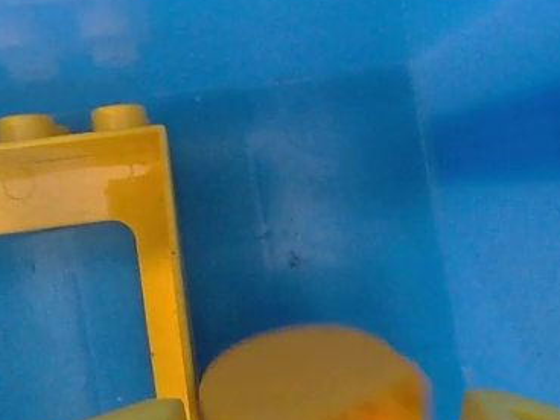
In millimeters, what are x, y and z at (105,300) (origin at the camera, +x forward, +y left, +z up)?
(133, 38, -20)

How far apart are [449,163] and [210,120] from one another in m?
0.056

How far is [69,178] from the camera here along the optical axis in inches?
5.17

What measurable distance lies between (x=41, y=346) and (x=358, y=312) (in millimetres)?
71

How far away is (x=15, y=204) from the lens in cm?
13.0

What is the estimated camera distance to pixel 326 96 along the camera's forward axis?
0.137 metres

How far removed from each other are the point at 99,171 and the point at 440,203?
0.078 meters

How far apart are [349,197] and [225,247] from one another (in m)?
0.031

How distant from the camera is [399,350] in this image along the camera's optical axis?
14.1 cm

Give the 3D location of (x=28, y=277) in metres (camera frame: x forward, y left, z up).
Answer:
(0.132, 0.054, -0.015)

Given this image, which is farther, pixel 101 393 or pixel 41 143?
pixel 101 393

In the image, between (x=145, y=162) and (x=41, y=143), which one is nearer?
(x=41, y=143)

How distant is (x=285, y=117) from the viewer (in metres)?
0.136

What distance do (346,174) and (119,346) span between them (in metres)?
0.064

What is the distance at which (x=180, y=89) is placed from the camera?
0.438 feet

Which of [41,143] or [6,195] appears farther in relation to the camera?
[6,195]

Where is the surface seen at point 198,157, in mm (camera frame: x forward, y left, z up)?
(135, 18, 12)

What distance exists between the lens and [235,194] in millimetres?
136

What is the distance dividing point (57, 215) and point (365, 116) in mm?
72

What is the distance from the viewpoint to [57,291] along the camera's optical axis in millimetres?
132

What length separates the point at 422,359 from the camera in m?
0.141
